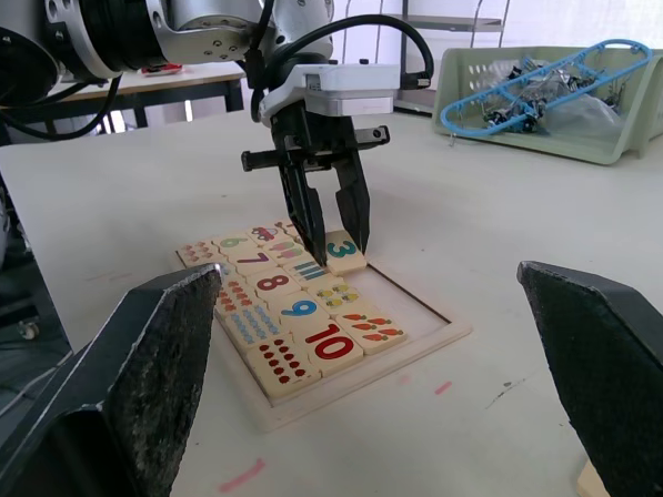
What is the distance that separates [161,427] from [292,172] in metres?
0.234

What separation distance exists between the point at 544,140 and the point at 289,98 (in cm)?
39.9

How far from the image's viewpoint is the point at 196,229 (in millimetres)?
382

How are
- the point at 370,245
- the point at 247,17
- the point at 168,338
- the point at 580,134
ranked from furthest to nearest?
the point at 580,134
the point at 370,245
the point at 247,17
the point at 168,338

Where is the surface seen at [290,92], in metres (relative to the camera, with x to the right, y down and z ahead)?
(-0.025, -0.094, 0.263)

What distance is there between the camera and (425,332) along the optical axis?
24.5 cm

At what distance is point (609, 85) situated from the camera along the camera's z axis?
2.032ft

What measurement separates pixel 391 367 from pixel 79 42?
0.884ft

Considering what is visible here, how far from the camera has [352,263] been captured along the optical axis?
0.989ft

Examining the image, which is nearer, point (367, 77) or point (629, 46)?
point (367, 77)

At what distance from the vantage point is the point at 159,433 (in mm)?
68

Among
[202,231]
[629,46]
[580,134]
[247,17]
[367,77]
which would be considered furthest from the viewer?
[629,46]

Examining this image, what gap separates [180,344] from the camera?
3.04 inches

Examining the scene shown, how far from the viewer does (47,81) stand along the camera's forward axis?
27.9 cm

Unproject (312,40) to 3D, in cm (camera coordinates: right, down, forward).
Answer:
(-1.2, -12.9, 26.9)

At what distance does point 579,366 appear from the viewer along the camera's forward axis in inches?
3.13

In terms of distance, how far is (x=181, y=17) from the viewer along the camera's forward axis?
0.262 meters

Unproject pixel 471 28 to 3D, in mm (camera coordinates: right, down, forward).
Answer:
(230, -362, 712)

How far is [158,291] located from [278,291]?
0.206 metres

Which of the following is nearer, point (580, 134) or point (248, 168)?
point (248, 168)

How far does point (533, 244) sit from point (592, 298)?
278 mm

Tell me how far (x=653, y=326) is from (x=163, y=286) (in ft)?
0.266

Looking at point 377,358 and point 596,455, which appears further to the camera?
point 377,358
